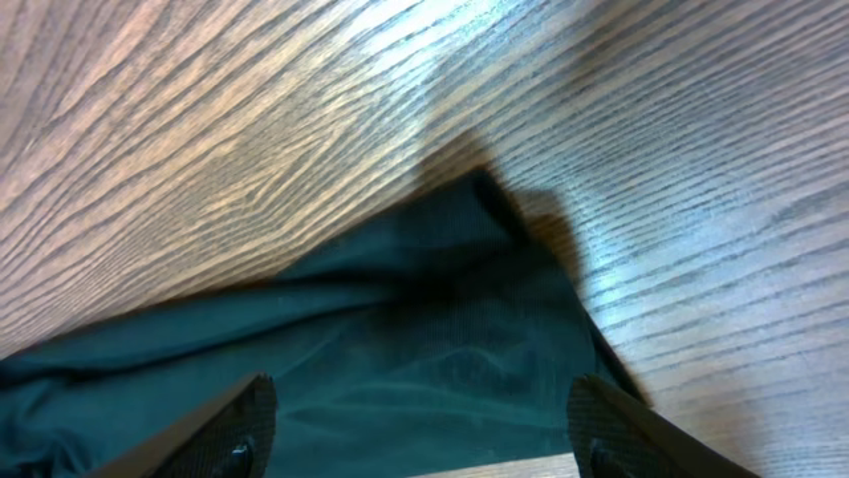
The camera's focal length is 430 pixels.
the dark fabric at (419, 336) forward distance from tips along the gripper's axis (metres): 0.064
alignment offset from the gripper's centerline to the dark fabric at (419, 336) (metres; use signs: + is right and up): [-0.001, -0.033]
